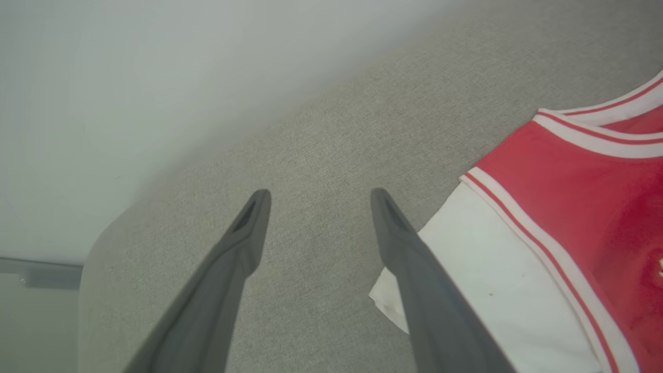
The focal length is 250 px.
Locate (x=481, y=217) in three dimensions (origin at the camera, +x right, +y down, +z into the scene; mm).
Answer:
(125, 32, 206)

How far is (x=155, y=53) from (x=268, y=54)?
0.151m

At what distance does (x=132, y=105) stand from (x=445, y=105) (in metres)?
0.427

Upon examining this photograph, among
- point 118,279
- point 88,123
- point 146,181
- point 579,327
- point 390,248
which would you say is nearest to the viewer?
point 390,248

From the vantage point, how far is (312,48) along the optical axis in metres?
0.412

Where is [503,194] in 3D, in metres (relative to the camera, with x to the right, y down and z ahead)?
(0.145, 0.013, 0.207)

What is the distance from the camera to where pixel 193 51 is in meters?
0.345

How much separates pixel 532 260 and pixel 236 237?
0.704 ft

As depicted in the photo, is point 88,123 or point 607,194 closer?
point 607,194

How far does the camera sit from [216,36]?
342mm

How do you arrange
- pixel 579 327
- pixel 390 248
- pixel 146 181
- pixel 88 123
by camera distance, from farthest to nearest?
1. pixel 146 181
2. pixel 88 123
3. pixel 579 327
4. pixel 390 248

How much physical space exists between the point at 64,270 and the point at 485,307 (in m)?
0.881

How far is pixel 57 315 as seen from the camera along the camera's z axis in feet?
1.761

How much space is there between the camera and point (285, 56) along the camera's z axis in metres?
0.406

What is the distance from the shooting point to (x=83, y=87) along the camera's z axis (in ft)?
1.057

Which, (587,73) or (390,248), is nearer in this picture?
(390,248)

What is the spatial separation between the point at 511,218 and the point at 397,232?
0.173m

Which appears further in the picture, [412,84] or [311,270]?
[412,84]

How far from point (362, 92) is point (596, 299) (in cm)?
28.2

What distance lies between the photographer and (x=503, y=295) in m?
0.181

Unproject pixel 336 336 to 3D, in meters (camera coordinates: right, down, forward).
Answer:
(0.006, 0.125, 0.200)

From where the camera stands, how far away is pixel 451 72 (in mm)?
283

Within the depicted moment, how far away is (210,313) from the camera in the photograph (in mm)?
60
